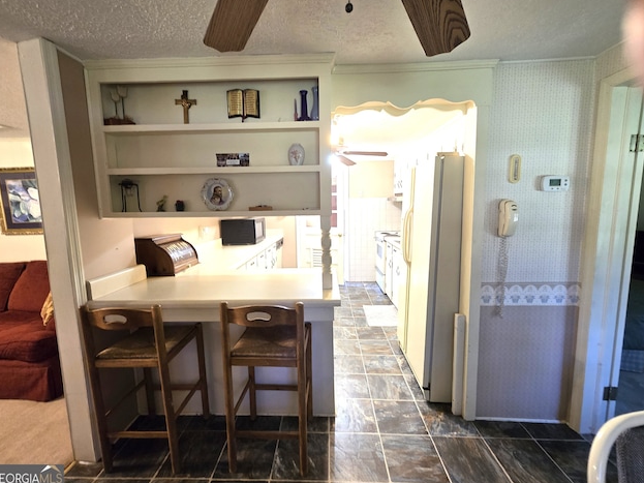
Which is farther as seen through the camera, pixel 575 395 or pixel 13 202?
pixel 13 202

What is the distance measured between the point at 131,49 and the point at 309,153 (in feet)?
3.41

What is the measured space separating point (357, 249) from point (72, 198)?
4.06 m

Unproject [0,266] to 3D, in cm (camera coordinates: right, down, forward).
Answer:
(-303, 23, 259)

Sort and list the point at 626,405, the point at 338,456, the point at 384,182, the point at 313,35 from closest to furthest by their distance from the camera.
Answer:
the point at 313,35, the point at 338,456, the point at 626,405, the point at 384,182

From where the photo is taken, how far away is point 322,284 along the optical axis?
5.64ft

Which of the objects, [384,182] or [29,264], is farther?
[384,182]

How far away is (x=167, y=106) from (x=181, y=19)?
0.60 metres

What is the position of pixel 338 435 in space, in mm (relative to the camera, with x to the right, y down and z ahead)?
(101, 1181, 1683)

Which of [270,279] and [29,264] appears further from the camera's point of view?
[29,264]

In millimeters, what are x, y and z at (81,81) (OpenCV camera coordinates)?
(-1307, -870, 1491)

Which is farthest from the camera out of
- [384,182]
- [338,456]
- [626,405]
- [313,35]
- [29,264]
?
[384,182]

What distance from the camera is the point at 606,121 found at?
4.95ft

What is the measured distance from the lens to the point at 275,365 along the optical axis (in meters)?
1.39

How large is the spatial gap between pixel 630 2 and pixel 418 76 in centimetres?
82

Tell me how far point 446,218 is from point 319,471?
1621 millimetres

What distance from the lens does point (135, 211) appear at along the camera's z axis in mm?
1747

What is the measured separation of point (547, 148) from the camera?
5.31 feet

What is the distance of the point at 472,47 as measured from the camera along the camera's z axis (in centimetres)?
141

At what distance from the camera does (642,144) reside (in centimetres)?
147

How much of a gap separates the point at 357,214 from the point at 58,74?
4.04 metres

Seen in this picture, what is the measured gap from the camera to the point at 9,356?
1.97 metres

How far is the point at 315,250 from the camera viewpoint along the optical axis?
5.18 metres
